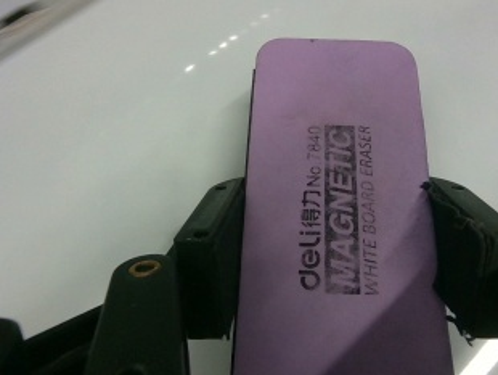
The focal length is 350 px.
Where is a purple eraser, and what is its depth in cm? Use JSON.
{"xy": [341, 322], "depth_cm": 7.7}
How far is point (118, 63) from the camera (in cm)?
14.8
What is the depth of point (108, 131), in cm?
13.6
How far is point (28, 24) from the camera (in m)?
0.154
